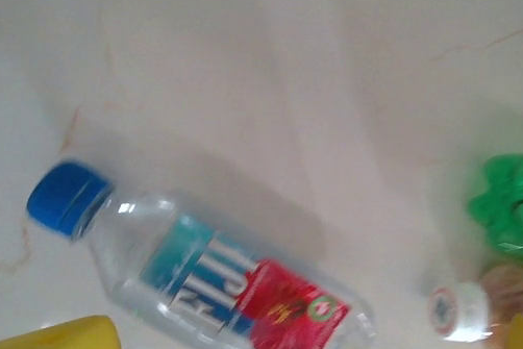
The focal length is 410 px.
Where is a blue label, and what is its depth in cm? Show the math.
Location: (198, 267)
Edges: (186, 318), (230, 240)
Size in the image = √((230 - 186)² + (318 - 240)²) = 90 px
Real size ≈ 3.6 cm
Depth = focal length · real size / size in the image = 410 · 3.6 / 90 = 16.4 cm
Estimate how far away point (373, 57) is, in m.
0.240
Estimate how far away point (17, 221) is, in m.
0.198
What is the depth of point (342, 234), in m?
0.236
